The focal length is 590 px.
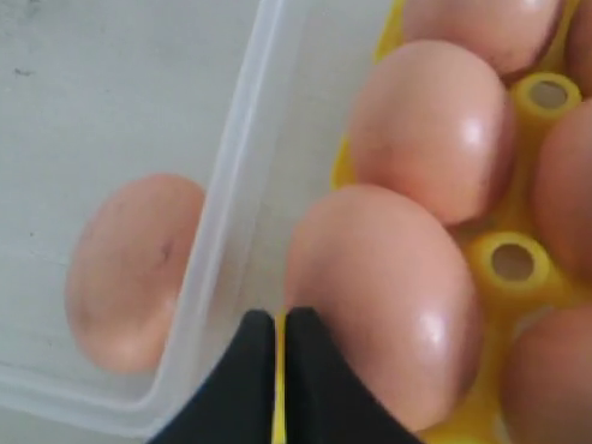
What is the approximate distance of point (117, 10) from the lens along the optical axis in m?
0.24

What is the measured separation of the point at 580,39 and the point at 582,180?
0.04 metres

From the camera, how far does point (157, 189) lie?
177mm

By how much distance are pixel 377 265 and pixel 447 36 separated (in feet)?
0.23

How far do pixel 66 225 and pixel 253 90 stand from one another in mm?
84

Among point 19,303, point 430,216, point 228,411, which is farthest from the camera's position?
point 19,303

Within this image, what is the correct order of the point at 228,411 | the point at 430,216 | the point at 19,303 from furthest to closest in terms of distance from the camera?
the point at 19,303, the point at 430,216, the point at 228,411

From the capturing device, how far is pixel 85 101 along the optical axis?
0.23m

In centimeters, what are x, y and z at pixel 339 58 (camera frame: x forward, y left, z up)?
(22.4, -1.7, 6.3)

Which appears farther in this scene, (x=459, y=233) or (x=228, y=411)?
(x=459, y=233)

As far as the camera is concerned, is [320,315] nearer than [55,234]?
Yes

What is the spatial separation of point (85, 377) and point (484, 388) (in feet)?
0.41

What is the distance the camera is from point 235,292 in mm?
196

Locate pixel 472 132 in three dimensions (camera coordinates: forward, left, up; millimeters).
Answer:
(135, -40, 20)

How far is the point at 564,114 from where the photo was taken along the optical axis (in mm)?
143

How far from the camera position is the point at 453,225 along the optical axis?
0.475 ft

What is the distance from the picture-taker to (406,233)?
0.408 ft

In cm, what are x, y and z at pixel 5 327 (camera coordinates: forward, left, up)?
(20.3, 9.8, -3.5)

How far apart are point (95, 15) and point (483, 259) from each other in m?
0.19

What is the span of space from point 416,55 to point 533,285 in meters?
0.06

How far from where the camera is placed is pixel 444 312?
4.69 inches

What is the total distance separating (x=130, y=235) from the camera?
0.17 m

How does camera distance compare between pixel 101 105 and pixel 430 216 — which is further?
pixel 101 105
